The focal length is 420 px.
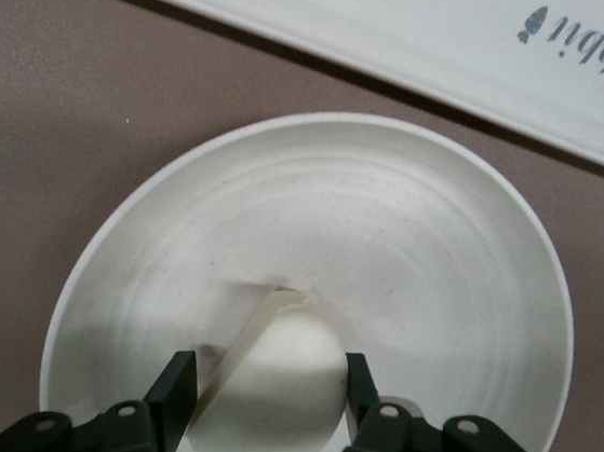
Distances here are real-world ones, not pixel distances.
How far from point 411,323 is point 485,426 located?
0.074 m

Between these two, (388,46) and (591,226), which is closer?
(388,46)

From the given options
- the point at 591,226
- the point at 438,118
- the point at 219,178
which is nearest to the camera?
the point at 219,178

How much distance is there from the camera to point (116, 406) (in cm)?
11.5

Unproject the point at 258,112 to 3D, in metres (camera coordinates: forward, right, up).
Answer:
(0.157, -0.016, 0.042)

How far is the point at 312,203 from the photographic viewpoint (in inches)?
6.37

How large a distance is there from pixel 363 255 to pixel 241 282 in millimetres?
50

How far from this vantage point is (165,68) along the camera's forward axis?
148mm

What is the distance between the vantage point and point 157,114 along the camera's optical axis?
150 millimetres

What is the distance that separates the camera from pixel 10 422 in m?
0.157

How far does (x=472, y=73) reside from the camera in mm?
169

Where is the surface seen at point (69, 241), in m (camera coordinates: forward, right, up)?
(0.151, -0.085, -0.006)

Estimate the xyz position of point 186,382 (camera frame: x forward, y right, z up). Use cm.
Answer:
(14.4, -4.0, -5.5)

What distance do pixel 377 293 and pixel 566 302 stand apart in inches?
2.91

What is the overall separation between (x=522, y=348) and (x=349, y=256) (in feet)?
0.278

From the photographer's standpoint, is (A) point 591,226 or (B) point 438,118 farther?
(A) point 591,226

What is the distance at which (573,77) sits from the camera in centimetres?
17.7

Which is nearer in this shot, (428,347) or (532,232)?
(532,232)

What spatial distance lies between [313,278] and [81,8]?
0.127 meters

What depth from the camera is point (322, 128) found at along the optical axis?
0.470 ft

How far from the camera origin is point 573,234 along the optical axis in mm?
191

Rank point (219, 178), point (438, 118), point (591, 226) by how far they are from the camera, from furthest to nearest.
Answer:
point (591, 226) > point (438, 118) > point (219, 178)

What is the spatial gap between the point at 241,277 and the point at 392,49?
10.5 cm
